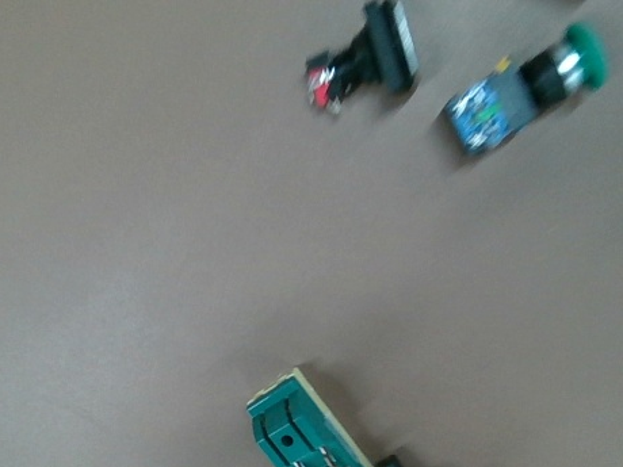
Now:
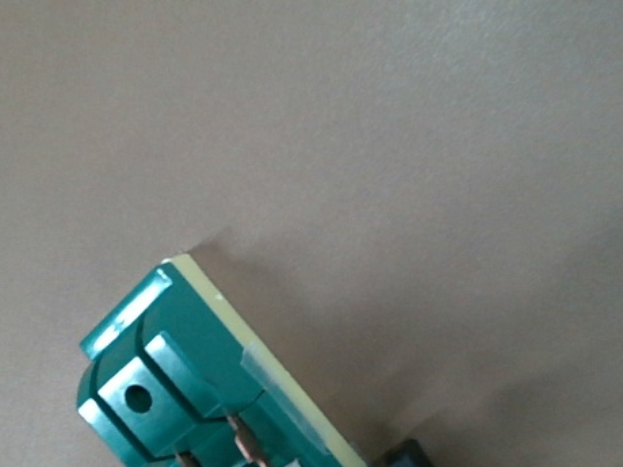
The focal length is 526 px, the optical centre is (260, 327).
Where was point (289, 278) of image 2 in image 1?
[344, 382]
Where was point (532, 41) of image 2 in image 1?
[456, 302]
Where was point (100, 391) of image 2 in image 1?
[269, 436]
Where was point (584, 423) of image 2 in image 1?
[467, 451]
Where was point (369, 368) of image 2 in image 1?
[377, 423]
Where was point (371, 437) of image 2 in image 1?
[376, 454]
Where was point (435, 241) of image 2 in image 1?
[411, 373]
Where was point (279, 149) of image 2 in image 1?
[345, 327]
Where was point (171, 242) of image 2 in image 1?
[289, 361]
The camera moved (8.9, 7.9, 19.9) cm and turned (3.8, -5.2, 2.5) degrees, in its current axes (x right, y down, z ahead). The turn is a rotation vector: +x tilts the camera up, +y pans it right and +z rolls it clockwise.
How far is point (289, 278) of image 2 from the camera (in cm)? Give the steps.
Match in image 1: (344, 382)
Lens distortion: small
With the camera's turn undone = (344, 382) rotated by (-3.8, 5.2, -2.5) degrees = (398, 414)
Shift in y = 414 - 278 = 136 px
Pixels from centre = 414 - 327 = 87 px
Depth = (focal length * move down - pixels from centre * move ahead) / shift = (526 * 7.9 - 87 * 19.9) / 136 = (4155.4 - 1731.3) / 136 = 2424.1 / 136 = 17.8 cm
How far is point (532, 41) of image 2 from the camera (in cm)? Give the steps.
Match in image 1: (456, 302)
Lens distortion: small
With the camera's turn undone = (456, 302) rotated by (-3.8, 5.2, -2.5) degrees = (511, 327)
Shift in y = 327 - 41 = 286 px
Pixels from centre = 327 - 327 = 0 px
Depth = (focal length * move down - pixels from centre * move ahead) / shift = (526 * 7.9 - 0 * 19.9) / 286 = (4155.4 - 0) / 286 = 4155.4 / 286 = 14.5 cm
